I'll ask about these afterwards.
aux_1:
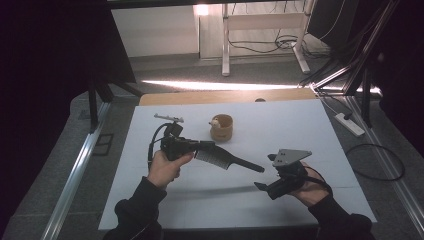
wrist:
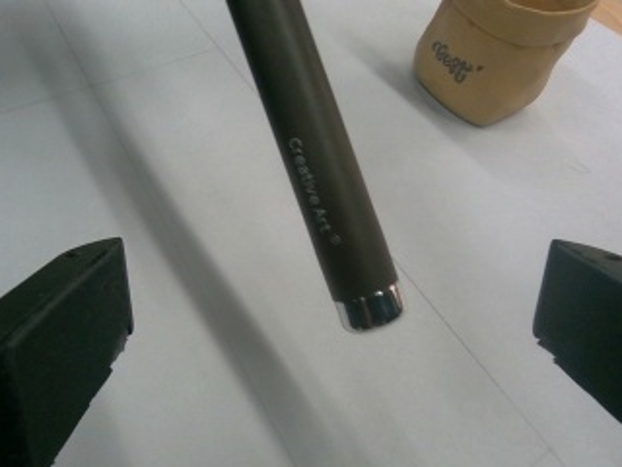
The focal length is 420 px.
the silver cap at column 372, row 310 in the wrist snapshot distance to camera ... 11 centimetres
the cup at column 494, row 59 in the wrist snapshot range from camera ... 24 centimetres
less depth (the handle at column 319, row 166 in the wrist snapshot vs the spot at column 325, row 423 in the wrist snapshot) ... the handle at column 319, row 166 in the wrist snapshot
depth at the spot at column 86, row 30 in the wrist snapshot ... 30 centimetres
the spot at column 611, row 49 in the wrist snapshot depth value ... 34 centimetres
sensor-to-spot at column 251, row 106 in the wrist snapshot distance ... 27 centimetres
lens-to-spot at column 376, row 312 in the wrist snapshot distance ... 11 centimetres
